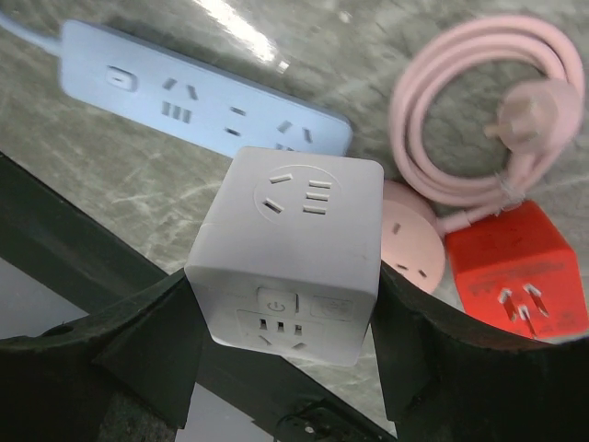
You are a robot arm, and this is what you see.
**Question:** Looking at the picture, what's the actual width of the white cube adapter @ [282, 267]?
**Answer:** approx. 5.7 centimetres

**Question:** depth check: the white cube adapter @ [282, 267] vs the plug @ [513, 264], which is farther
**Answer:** the plug

